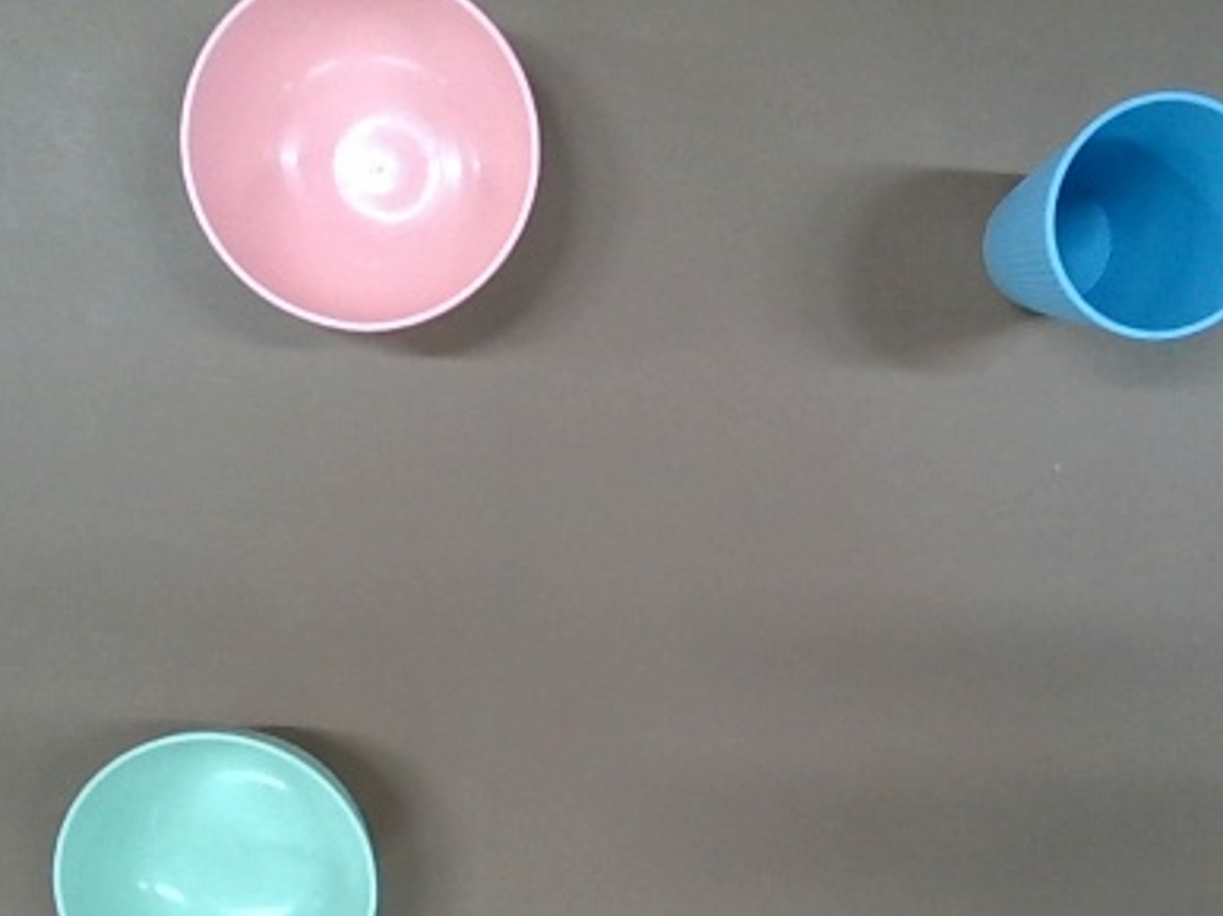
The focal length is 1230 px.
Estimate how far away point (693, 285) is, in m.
0.524
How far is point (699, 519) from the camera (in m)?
0.541
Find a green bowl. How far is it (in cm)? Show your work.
Location: (213, 857)
Edge pixels: (55, 884), (374, 884)
Apparent size = 374 - 55 = 319 px
Physical size: about 13.3 cm
Depth = focal length * physical size / apparent size = 1230 * 13.3 / 319 = 51.3 cm
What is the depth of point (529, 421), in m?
0.532
